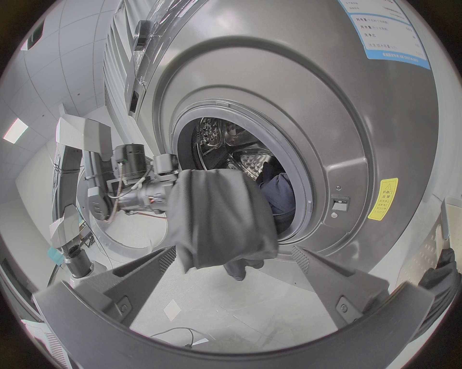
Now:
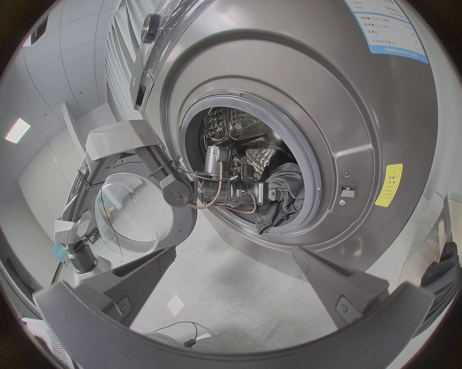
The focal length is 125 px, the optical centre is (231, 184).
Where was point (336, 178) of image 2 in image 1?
[328, 191]
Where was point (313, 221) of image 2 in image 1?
[305, 231]
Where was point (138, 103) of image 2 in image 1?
[132, 109]
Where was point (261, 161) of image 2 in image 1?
[256, 167]
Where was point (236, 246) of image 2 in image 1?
hidden
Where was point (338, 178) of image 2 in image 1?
[329, 191]
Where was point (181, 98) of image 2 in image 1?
[172, 107]
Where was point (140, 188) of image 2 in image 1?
hidden
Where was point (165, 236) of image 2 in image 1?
[160, 242]
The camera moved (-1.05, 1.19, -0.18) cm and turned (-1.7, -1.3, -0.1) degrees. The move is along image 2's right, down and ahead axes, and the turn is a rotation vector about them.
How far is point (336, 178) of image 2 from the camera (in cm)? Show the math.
Same point in image 1: (328, 191)
Lens distortion: too large to triangulate
Depth by eye ≈ 12.0 cm
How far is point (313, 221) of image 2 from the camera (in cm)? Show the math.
Same point in image 1: (305, 231)
Lens distortion: too large to triangulate
Depth by eye ≈ 17.9 cm
